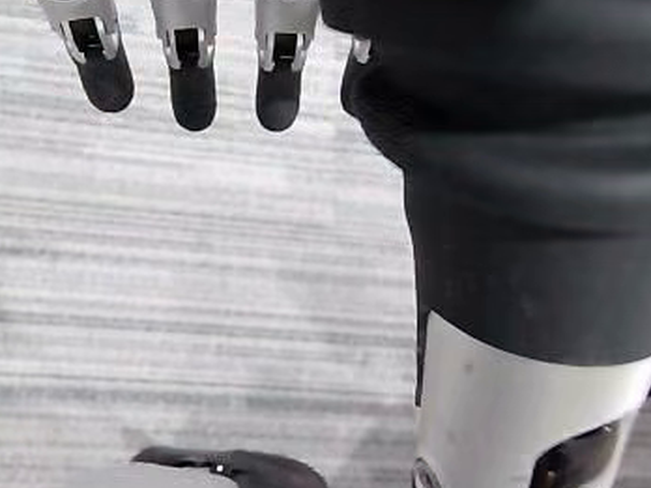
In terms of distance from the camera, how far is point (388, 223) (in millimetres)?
626

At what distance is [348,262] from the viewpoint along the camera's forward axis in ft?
1.974

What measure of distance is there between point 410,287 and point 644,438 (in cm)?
27.3

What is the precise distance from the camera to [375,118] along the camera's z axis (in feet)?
0.247

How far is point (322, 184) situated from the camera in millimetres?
618

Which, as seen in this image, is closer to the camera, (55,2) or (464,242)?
(464,242)

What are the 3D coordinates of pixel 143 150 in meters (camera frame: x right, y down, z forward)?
(-0.192, -0.099, 0.575)

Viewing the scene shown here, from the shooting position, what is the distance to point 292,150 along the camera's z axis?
62.0 cm

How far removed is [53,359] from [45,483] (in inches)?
4.35

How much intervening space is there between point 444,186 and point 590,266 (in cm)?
1.9

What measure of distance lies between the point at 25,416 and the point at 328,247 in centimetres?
34.0

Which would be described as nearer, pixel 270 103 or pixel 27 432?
pixel 270 103

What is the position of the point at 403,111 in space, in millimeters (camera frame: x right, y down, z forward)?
(9, -16, 70)

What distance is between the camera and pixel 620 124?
61 mm

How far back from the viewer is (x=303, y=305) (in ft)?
1.894

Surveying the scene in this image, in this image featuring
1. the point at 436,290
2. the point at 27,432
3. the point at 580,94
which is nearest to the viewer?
the point at 580,94

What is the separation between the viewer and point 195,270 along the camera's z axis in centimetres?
55.7

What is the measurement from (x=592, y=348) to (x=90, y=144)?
57.0cm

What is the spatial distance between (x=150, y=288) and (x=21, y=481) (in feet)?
0.686

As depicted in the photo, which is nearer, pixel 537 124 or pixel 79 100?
pixel 537 124

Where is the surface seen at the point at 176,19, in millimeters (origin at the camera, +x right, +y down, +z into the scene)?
(-42, -63, 156)

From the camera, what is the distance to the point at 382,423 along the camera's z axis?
1.856 ft

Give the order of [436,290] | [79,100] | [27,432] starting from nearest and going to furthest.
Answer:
[436,290]
[27,432]
[79,100]
